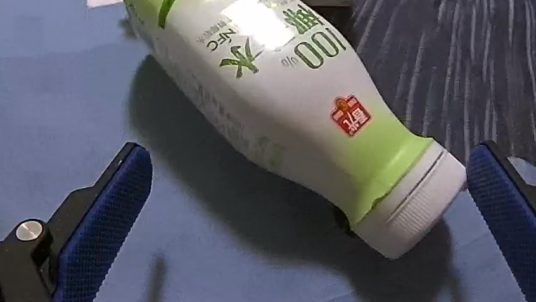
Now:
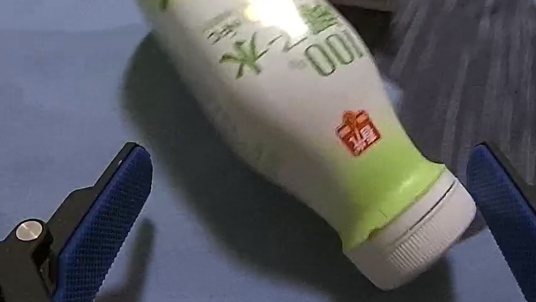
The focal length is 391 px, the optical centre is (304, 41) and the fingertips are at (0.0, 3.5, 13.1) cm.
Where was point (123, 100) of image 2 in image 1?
[130, 113]
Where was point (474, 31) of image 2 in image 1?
[434, 15]
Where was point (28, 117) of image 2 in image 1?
[32, 133]
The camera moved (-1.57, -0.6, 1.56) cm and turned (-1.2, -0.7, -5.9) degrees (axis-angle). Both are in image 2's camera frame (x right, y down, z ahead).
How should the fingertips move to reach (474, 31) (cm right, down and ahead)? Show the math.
Same point in image 1: (434, 15)
Lens distortion: too large to triangulate
Depth: about 20.6 cm
Right of the camera: about 9.7 cm
Down from the camera: about -0.6 cm
Offset = (right, down, depth) - fingertips = (9.7, -0.6, 20.6) - (0.0, 3.5, 13.1) = (9.7, -4.1, 7.5) cm
Is that point where the fingertips would close? no
